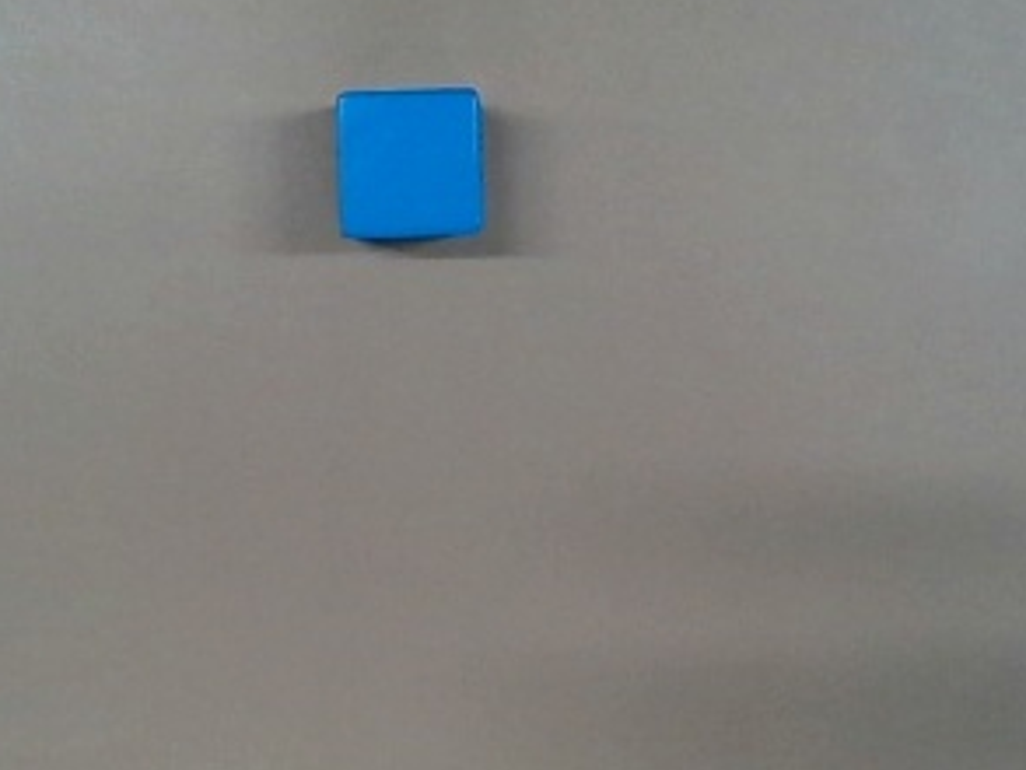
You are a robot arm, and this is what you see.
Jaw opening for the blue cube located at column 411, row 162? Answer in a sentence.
The blue cube located at column 411, row 162 has a width of 5.1 centimetres.
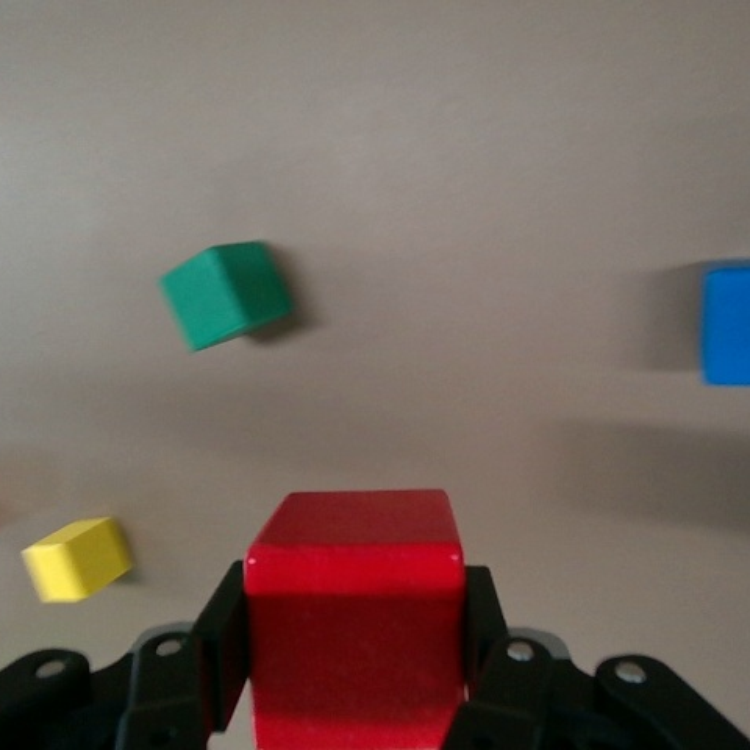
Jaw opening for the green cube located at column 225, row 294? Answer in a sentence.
The green cube located at column 225, row 294 has a width of 7.0 centimetres.
